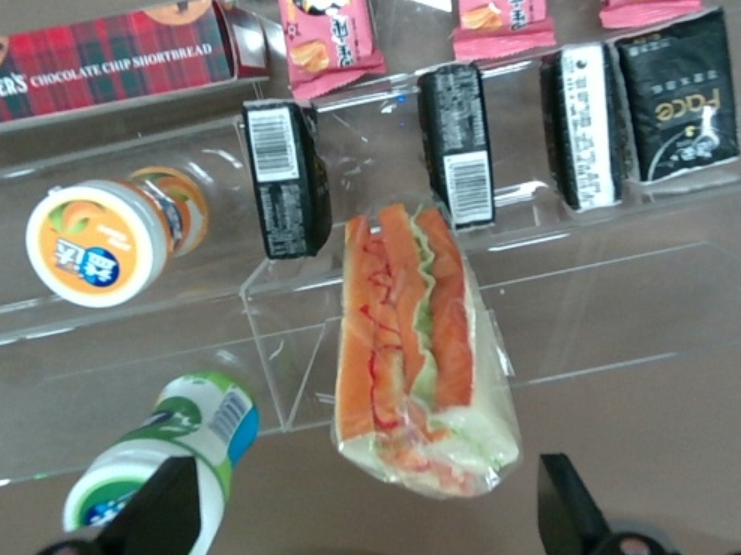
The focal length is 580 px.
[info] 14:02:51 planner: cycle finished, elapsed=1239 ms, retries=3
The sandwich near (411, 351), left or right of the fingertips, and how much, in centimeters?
1.0 cm to the right.
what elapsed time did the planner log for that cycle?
the planner logged an elapsed time of 1239 ms.
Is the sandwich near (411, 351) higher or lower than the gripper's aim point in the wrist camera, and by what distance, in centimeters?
1.8 cm up.
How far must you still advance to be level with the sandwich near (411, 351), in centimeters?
4.3 cm.
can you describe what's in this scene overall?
a clear plastic stepped rack holds a mix of packaged foods, including a red tartan shortbread box, some pink packets, several small black packs and an orange-lidded container. a wrapped sandwich sits near the middle and a green and white bottle is at the lower left. two dark gripper fingers show at the bottom edge.
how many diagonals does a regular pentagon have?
a regular pentagon has five diagonals.
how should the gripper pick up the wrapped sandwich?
grip it gently around the sides so the soft bread and filling don't get squashed.
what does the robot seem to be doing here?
probably picking up packaged food items
